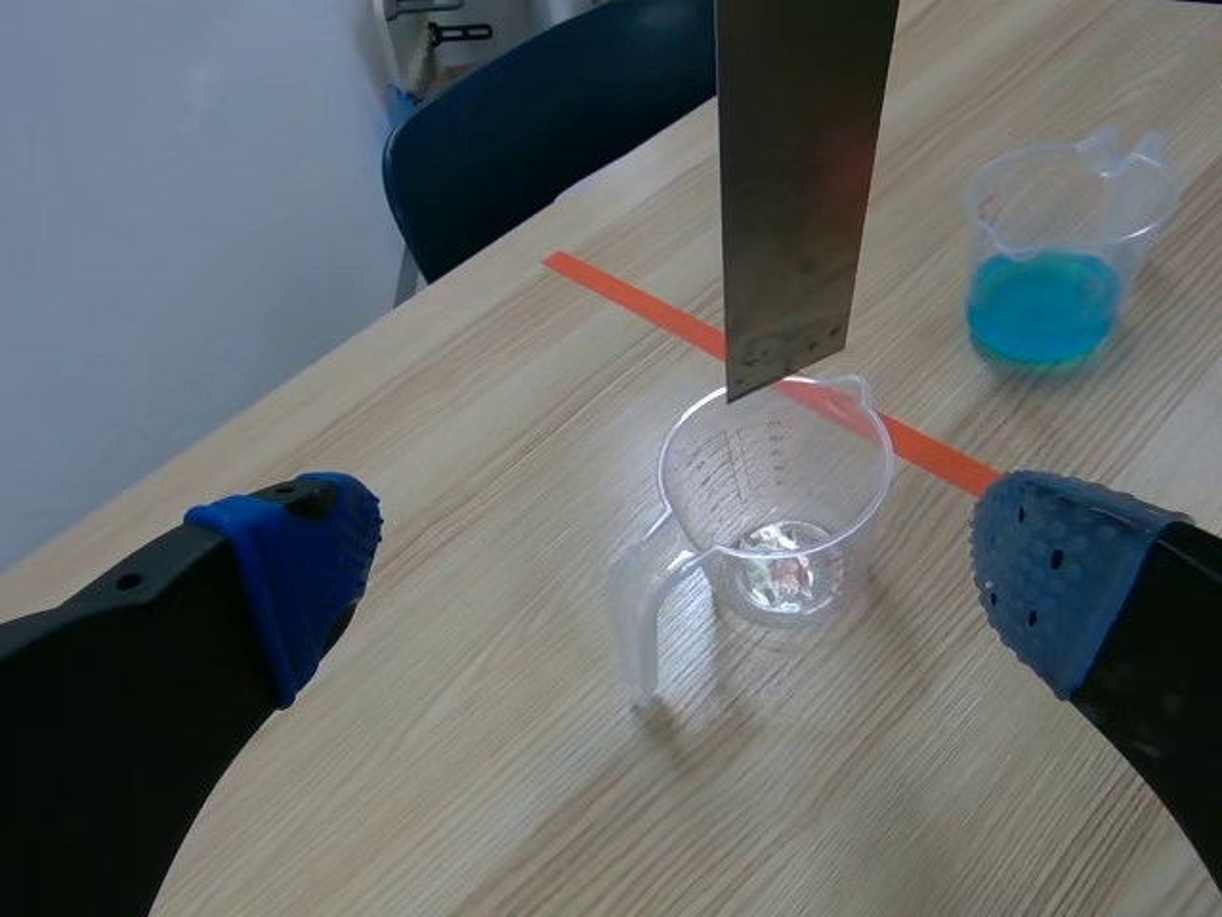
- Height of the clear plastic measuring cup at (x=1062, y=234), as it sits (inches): 3.3
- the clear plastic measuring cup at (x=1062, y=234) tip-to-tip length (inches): 4.5
